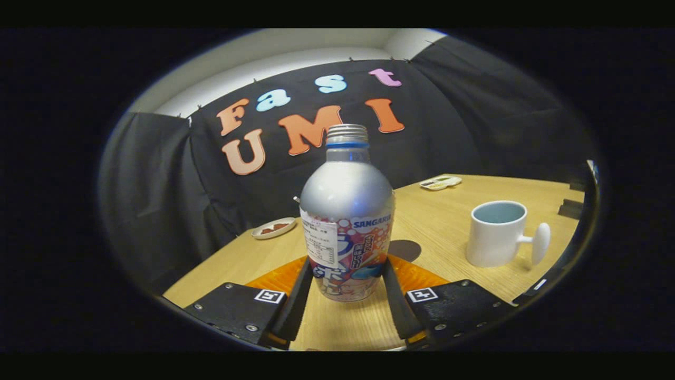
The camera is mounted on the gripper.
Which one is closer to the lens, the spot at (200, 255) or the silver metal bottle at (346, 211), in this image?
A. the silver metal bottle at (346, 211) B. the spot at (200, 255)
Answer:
A. the silver metal bottle at (346, 211)
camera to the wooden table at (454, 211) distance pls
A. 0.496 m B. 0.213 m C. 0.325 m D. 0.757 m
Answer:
C. 0.325 m
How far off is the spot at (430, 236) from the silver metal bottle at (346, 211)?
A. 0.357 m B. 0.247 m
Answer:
B. 0.247 m
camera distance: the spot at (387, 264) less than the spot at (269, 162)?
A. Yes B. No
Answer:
A. Yes
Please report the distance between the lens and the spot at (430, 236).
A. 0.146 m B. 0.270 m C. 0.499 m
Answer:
B. 0.270 m
